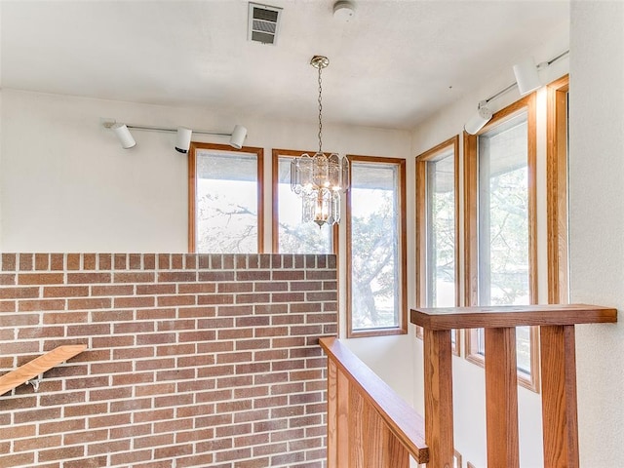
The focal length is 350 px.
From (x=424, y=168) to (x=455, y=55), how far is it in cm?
145

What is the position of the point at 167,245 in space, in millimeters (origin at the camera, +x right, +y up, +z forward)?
(-1331, -103, 3176)

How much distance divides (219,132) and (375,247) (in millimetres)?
1983

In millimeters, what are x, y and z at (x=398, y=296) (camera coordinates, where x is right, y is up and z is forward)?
(943, -687, 3775)

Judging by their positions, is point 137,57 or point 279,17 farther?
point 137,57

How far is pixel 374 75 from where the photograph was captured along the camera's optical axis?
262 centimetres

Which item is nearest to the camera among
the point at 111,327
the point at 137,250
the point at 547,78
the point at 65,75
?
the point at 111,327

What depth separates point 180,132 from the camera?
9.93 ft

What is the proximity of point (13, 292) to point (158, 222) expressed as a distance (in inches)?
60.3

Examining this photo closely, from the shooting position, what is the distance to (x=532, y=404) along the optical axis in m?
2.17

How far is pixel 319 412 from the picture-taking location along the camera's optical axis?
2.04 metres

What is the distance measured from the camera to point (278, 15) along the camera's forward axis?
1931 millimetres

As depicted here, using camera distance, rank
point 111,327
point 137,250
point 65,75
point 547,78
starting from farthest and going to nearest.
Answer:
point 137,250, point 65,75, point 547,78, point 111,327

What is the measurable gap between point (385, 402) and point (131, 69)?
9.01 feet

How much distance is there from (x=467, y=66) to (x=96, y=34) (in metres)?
2.47

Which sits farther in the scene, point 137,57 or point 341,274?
point 341,274

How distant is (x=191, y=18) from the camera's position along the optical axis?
1.97 metres

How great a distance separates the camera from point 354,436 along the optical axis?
140cm

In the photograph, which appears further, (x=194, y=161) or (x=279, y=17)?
(x=194, y=161)

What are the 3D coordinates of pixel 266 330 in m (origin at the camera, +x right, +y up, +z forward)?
(-0.26, -0.55, 1.99)

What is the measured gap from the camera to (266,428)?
6.44 ft

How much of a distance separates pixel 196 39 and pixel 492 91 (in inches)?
85.4

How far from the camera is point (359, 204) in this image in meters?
3.71
